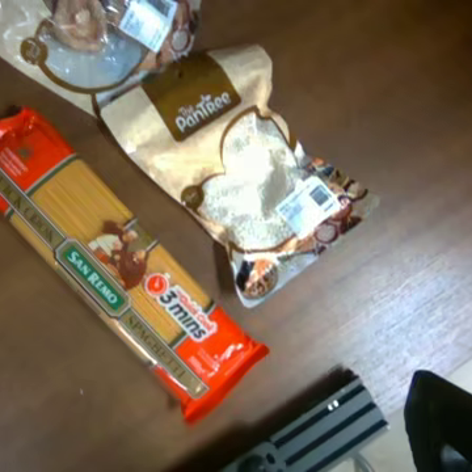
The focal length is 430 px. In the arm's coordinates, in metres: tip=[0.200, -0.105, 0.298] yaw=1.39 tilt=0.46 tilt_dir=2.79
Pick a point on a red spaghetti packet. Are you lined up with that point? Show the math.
Red spaghetti packet: at (51, 197)
Going straight down, the gripper lands at: (174, 281)
Error right in the picture ≈ -0.106 m
Error up in the picture ≈ 0.072 m
Picture right, in the arm's axes = (cos(yaw), sin(yaw)) = (cos(1.39), sin(1.39)) = (0.180, 0.984)
Picture up, in the arm's axes = (-sin(yaw), cos(yaw)) = (-0.984, 0.180)
Move = error right × picture right + error up × picture up = -0.106 × (0.180, 0.984) + 0.072 × (-0.984, 0.180) = (-0.090, -0.091) m
Goal = tip + move = (0.200, -0.105) + (-0.090, -0.091) = (0.110, -0.196) m
Distance to move = √((-0.090)² + (-0.091)²) = 0.128 m
Lined up (within 0.02 m)? 0.128 ≥ 0.02, so no
